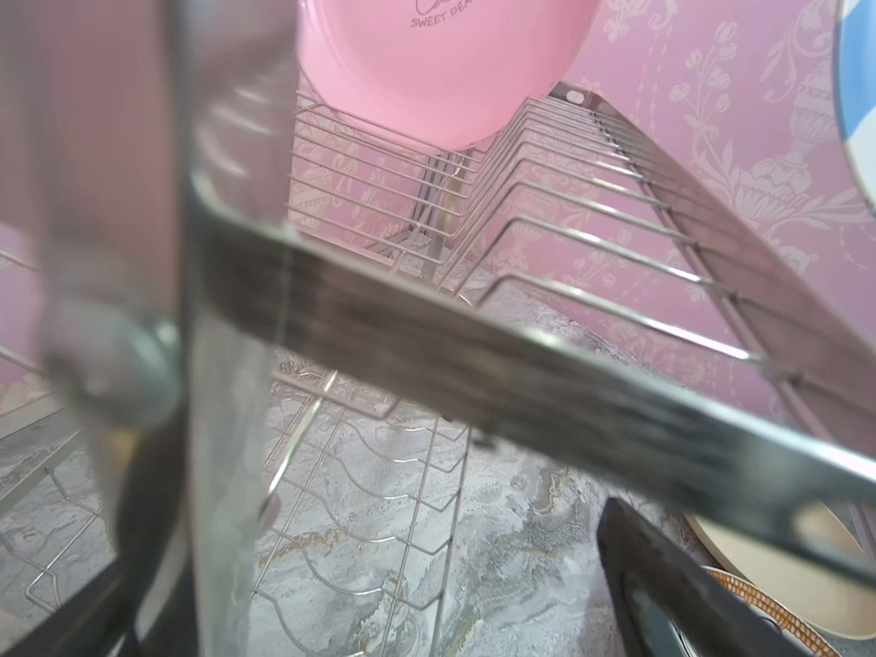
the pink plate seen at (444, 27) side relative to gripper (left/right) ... right
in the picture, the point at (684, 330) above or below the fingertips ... above
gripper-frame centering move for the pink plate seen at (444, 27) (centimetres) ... right by 3.5, up by 11.5
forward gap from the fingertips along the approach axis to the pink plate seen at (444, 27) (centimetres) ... 27.9
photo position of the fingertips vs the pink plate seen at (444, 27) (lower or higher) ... lower
